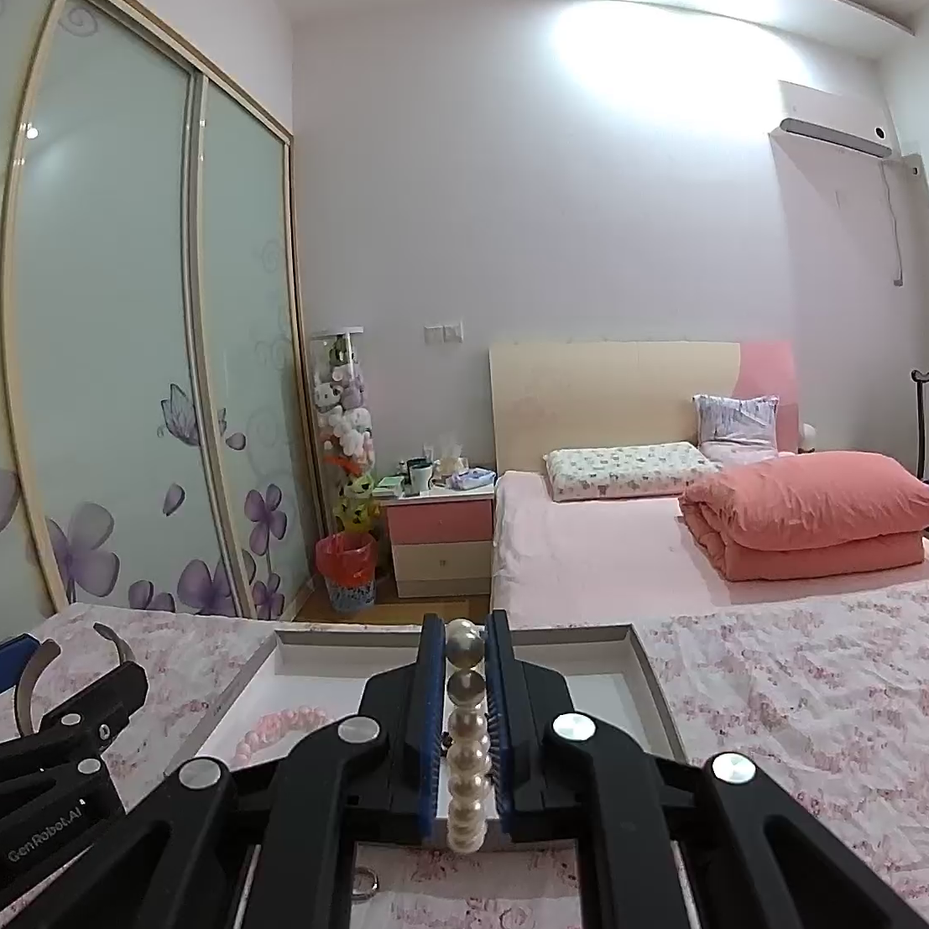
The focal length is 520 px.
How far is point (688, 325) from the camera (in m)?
2.155
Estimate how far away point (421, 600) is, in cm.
217.2
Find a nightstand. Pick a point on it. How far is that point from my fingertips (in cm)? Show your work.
Where the fingertips would meet: at (469, 640), depth ≈ 12.9 cm
Nightstand: at (440, 530), depth ≈ 211.6 cm
Ahead = object depth − fingertip depth = 211.6 − 12.9 = 198.7 cm
Right of the fingertips ≈ -10.2 cm
Down from the fingertips ≈ 9.8 cm
Straight-line distance = √(ahead² + right² + down²) = √(198.7² + (-10.2)² + 9.8²) = 199.2 cm
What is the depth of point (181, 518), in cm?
141.6
